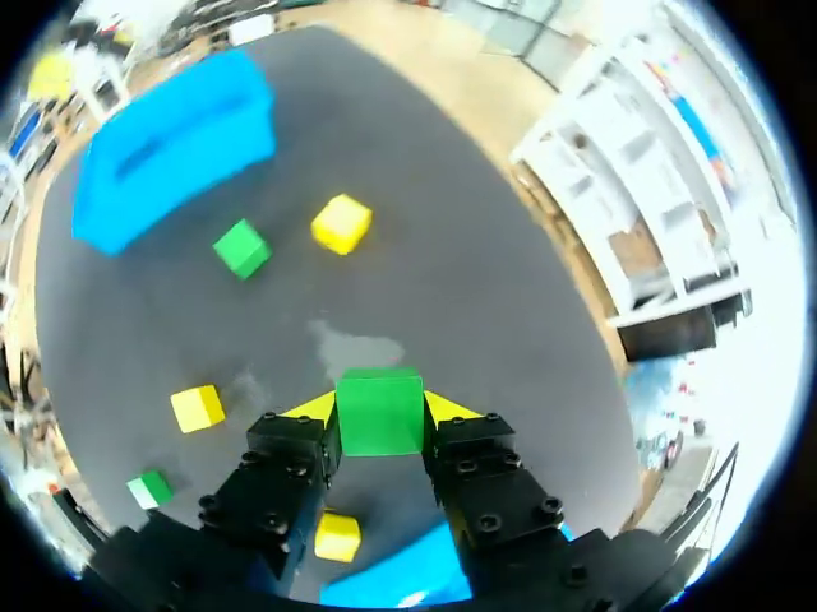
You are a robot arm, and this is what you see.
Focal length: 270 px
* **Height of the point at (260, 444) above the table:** 12.9cm
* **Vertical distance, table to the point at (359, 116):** 0.0cm
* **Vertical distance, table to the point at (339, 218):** 2.4cm
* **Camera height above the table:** 21.1cm
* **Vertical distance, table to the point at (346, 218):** 2.4cm
